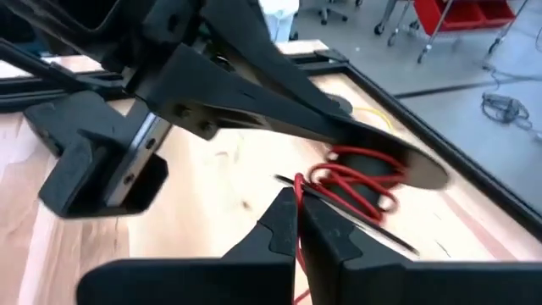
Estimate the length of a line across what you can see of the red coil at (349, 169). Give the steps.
Actual size ~ 2.5 cm
Edge pixels: (344, 205), (353, 147)
Size in the image = sqrt((353 - 344)**2 + (205 - 147)**2) = 59 px
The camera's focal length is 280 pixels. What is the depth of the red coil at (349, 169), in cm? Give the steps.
Depth = focal length * actual size / size in the image = 280 * 2.5 / 59 = 11.9 cm
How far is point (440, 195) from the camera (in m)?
0.371
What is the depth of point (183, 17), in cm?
11.7
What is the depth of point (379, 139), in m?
0.110
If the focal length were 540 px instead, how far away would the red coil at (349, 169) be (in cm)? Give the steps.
Depth = focal length * actual size / size in the image = 540 * 2.5 / 59 = 22.9 cm
